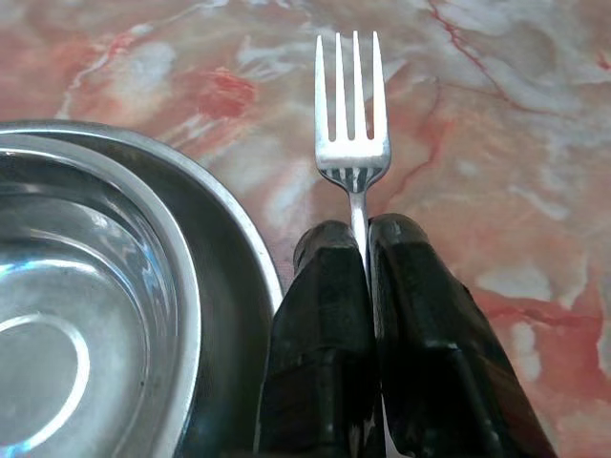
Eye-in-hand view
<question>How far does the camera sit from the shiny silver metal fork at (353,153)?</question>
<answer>0.117 meters, roughly.</answer>
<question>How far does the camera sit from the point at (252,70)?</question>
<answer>0.238 meters, roughly.</answer>
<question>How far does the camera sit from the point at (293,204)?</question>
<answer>0.189 meters, roughly.</answer>
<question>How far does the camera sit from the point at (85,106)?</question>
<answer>0.215 meters, roughly.</answer>
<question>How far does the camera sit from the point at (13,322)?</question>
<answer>0.137 meters, roughly.</answer>
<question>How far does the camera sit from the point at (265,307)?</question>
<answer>0.125 meters, roughly.</answer>
